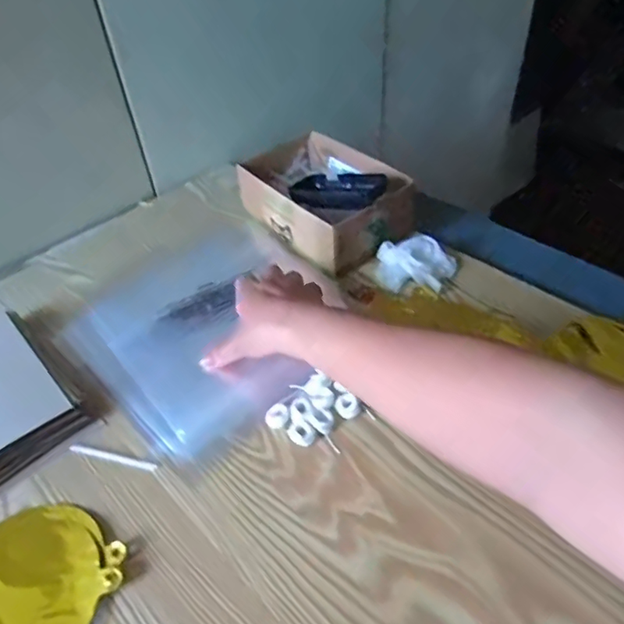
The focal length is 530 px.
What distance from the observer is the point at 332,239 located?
0.545m

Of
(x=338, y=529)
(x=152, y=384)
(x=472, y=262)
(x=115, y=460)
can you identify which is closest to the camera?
(x=338, y=529)

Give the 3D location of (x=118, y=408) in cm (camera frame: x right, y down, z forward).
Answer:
(-17.3, 8.6, 47.3)

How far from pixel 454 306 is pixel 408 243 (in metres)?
0.090

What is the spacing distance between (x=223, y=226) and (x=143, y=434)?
0.955 feet

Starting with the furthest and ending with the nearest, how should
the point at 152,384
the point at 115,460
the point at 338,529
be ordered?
the point at 152,384 > the point at 115,460 > the point at 338,529

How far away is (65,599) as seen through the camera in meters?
0.357

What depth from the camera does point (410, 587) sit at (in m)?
0.354

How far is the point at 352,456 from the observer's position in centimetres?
42.8

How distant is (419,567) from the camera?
36.3cm

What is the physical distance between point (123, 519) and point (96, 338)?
0.204 metres

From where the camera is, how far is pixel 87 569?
0.370m

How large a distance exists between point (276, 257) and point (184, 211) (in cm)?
17.6

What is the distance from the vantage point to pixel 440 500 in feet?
1.305

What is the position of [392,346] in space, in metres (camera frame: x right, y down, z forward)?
(0.052, 0.022, 0.341)

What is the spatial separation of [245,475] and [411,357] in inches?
6.99

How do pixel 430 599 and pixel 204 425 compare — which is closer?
pixel 430 599

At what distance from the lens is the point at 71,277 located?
618mm

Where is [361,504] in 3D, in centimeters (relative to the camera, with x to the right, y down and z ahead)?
(3.7, 14.5, 40.0)

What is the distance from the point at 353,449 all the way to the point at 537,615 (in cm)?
16.6

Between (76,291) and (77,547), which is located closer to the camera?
(77,547)

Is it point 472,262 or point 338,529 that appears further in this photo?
point 472,262

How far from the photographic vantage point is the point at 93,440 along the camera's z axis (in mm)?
451
